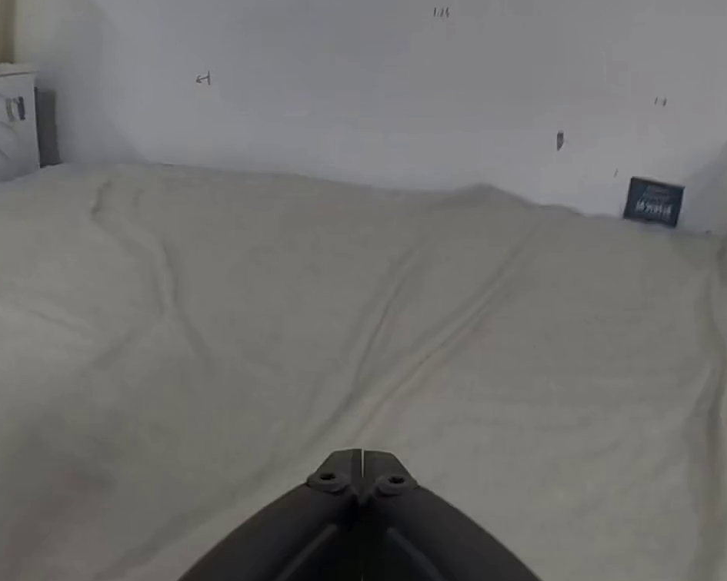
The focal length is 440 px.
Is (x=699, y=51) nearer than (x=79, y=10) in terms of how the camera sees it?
Yes

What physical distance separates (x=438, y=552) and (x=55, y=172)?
1.304 meters

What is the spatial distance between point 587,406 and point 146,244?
59.5 centimetres

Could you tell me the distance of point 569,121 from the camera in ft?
3.216

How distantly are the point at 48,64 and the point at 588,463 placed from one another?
1.788 m

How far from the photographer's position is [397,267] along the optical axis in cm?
59.5

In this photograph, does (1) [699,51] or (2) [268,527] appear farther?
(1) [699,51]

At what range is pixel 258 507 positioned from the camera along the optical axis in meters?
0.254

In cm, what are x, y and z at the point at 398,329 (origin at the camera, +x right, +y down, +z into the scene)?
(3.6, 4.1, 45.5)

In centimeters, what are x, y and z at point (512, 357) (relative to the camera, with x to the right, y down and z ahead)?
(15.0, 6.9, 42.3)

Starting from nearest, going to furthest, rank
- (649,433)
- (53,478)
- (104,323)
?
(53,478)
(649,433)
(104,323)

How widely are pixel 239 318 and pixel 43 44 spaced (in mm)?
1493

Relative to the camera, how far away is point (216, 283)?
0.510 metres

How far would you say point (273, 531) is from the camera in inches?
2.74

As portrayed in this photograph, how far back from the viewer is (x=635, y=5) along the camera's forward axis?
2.660 feet

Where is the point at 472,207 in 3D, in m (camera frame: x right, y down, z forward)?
(0.233, -0.176, 0.900)

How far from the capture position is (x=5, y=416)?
0.275 metres

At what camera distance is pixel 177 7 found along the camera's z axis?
100.6 centimetres

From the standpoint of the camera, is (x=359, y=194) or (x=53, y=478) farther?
(x=359, y=194)

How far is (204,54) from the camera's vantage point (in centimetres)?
105.9

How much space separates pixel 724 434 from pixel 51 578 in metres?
0.535

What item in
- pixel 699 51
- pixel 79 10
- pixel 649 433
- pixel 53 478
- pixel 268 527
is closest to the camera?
pixel 268 527

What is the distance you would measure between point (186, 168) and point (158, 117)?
0.876 ft
